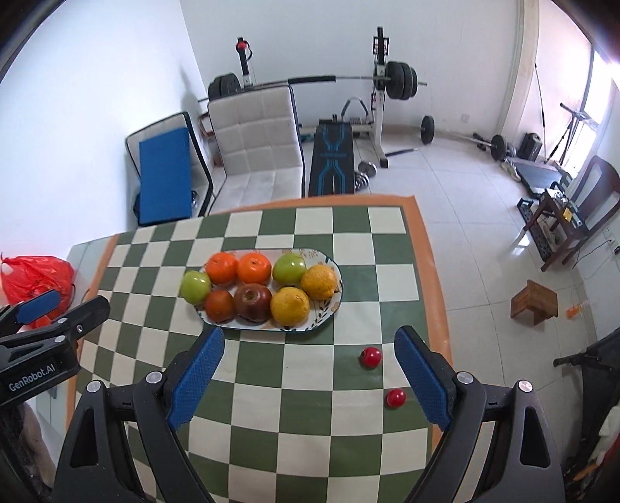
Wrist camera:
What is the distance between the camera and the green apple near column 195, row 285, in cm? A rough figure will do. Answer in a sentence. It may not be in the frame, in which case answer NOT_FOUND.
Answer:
It's about 37 centimeters away.
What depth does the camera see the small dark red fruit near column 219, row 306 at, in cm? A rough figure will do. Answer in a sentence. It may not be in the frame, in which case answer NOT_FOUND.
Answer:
It's roughly 37 centimeters from the lens.
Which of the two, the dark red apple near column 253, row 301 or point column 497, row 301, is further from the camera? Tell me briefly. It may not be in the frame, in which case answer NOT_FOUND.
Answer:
Point column 497, row 301.
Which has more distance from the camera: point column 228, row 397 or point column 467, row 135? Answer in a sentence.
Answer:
Point column 467, row 135 is farther.
